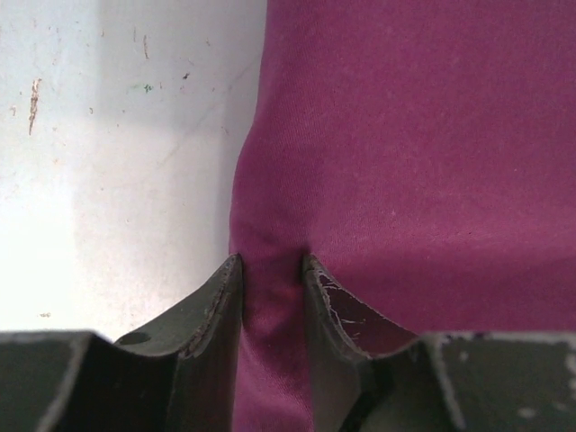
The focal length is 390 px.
Prompt: Check if pixel (198,292) is closer to camera than pixel (286,390).
Response: Yep

Prompt: Give me the depth of pixel (418,277). Reply in plain English.
Response: It's roughly 18.1 centimetres from the lens.

Prompt: Estimate depth: pixel (13,227). Reply in plain English.
Response: Somewhere near 17.2 centimetres.

Prompt: How far away does pixel (465,82) sit from the point where this was shot? Reply in plain English.
Response: About 16.8 centimetres.

Prompt: Depth to pixel (414,312), please. Reply in plain English.
Response: I'd say 18.6 centimetres.

